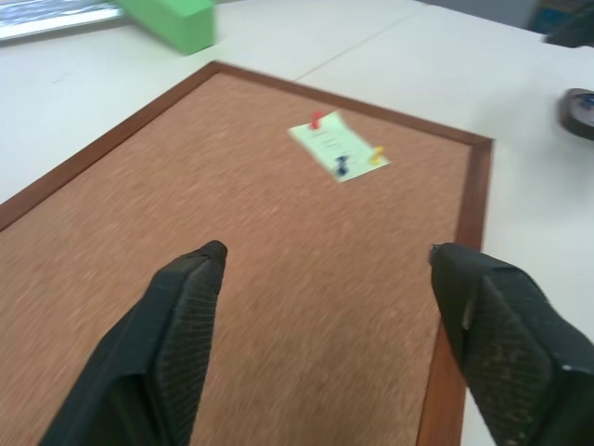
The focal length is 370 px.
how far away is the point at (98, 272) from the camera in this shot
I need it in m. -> 0.204m
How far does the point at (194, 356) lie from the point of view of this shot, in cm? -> 7.5cm
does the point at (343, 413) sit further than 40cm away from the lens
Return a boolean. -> False
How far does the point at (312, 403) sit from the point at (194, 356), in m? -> 0.109m
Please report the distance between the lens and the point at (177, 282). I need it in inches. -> 2.9in
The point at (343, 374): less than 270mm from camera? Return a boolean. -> True
